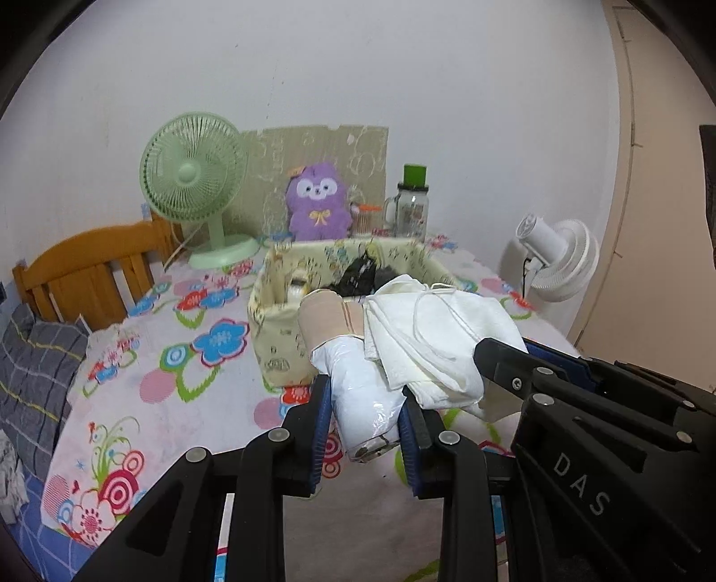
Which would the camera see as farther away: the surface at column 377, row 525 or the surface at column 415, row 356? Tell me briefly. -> The surface at column 377, row 525, by depth.
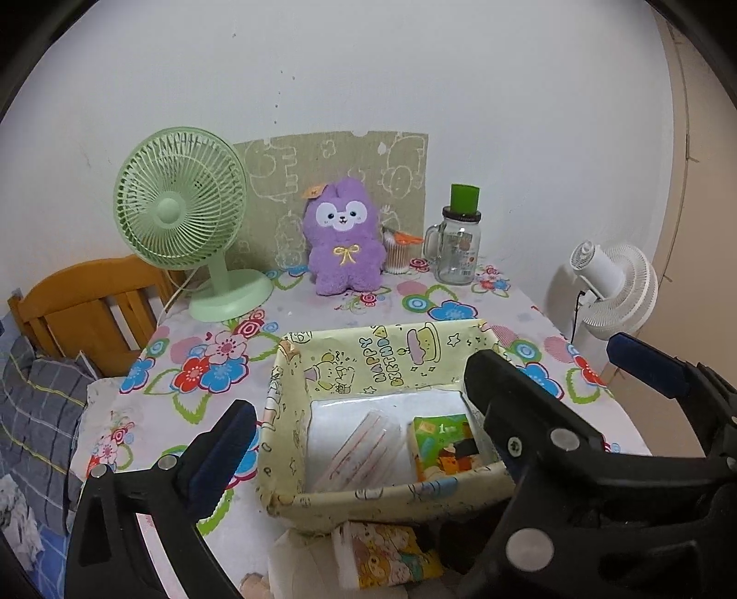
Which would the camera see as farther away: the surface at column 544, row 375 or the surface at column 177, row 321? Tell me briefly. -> The surface at column 177, row 321, by depth.
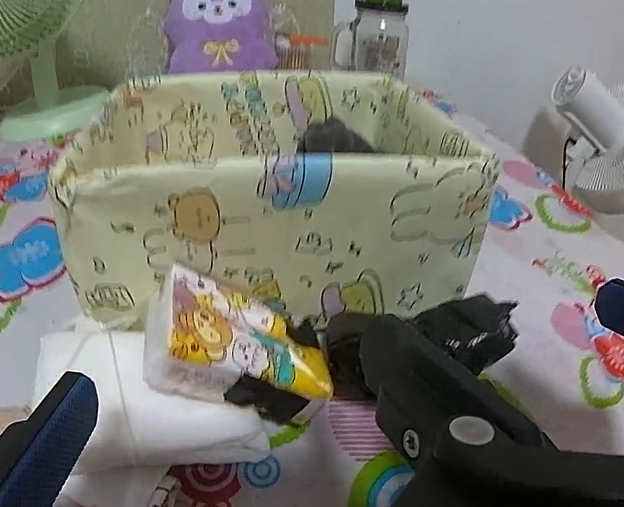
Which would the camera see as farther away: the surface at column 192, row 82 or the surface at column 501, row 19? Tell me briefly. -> The surface at column 501, row 19, by depth.
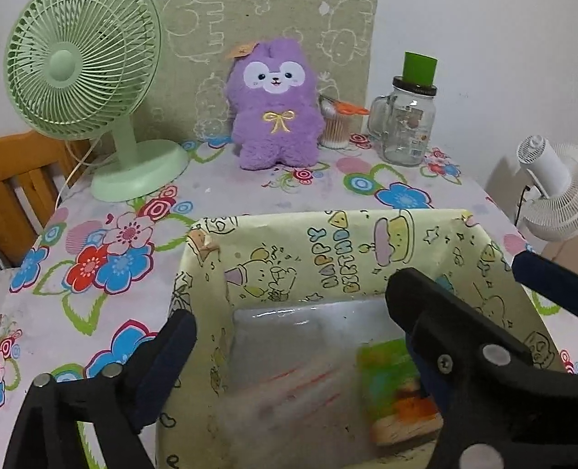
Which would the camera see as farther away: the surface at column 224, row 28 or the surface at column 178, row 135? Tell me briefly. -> The surface at column 178, row 135, by depth.
